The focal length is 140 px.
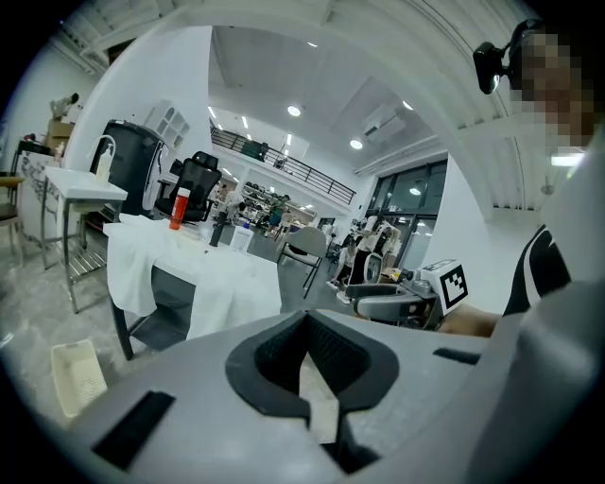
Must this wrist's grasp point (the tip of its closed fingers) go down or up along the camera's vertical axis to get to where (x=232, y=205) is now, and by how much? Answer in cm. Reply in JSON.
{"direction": "up", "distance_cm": 118.8}

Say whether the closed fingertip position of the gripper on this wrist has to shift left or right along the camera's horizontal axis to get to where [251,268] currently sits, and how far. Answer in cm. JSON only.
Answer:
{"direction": "left", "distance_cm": 23.5}

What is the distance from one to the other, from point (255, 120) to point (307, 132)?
8.019ft

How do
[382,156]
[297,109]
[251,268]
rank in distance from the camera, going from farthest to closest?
[382,156]
[297,109]
[251,268]

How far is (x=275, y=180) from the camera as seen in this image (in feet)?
19.97

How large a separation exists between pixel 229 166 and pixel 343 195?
18.644 feet

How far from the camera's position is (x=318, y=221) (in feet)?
23.50

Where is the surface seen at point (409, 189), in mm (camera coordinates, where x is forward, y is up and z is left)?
(4286, 1781, -3773)

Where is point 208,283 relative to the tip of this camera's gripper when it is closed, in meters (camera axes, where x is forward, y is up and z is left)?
(0.243, -0.071, 0.279)

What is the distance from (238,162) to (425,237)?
24.493 ft

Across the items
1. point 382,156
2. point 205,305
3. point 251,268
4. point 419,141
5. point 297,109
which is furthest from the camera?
point 382,156

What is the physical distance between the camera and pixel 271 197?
6.10 m

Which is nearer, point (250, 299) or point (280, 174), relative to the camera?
point (250, 299)

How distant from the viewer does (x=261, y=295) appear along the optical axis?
0.42 metres

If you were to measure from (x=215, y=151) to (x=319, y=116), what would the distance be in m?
4.75

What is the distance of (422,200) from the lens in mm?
3650

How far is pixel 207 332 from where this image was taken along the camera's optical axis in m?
0.34

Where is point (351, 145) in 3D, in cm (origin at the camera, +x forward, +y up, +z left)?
(532.8, 404.5, -201.4)

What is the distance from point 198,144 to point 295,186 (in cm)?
412.3

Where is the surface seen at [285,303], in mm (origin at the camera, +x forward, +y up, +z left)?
(1404, -673, 189)

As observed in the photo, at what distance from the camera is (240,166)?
5.76 m

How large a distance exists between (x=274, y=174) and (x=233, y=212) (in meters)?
2.68

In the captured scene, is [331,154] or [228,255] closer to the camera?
[228,255]

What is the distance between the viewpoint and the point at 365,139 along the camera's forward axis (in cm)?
503.5

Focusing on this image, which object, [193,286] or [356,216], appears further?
[356,216]

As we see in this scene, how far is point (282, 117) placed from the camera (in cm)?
502.1

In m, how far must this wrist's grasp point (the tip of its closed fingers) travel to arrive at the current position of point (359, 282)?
1.99
